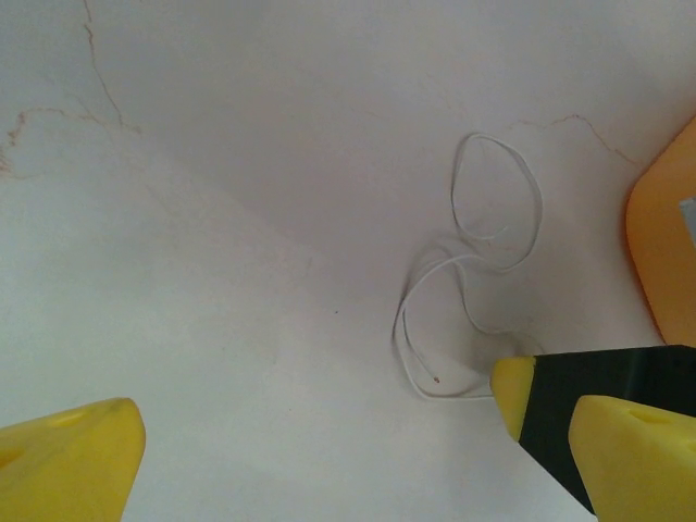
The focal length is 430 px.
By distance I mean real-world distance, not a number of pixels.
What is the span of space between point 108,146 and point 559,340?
238 millimetres

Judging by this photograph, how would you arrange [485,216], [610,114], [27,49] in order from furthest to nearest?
[610,114], [485,216], [27,49]

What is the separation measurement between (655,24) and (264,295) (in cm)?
34.4

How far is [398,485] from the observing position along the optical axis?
18.4 cm

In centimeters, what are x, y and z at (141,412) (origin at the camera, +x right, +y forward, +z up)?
(-6.6, 13.6, -4.9)

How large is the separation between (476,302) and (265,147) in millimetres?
124

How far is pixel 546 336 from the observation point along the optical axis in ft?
0.775

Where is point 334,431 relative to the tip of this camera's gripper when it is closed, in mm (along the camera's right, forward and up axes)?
(-7, 76, -33)

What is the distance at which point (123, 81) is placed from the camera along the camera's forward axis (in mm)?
135

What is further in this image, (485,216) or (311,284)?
(485,216)

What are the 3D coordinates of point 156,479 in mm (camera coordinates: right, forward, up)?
(-62, 137, -71)

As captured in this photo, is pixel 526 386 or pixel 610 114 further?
pixel 610 114

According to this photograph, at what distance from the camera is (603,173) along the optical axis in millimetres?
268

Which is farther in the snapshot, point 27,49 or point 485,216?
point 485,216

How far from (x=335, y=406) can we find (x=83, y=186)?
0.118 meters

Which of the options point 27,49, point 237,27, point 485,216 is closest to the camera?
point 27,49

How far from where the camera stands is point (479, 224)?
21.2 cm

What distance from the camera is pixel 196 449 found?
14.4cm

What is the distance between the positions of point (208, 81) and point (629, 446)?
156mm

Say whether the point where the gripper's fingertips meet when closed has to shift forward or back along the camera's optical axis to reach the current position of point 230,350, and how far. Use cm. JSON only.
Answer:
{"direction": "forward", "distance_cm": 5.7}

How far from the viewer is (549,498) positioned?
0.234m

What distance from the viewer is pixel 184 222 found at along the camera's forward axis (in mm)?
144

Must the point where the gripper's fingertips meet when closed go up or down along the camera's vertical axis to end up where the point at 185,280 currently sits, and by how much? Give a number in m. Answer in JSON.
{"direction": "up", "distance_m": 0.028}

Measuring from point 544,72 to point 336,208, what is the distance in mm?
160

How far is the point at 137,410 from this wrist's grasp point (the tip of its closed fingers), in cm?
4.8

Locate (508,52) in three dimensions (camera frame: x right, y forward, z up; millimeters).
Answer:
(85, 226, 111)

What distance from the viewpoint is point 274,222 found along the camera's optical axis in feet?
0.523
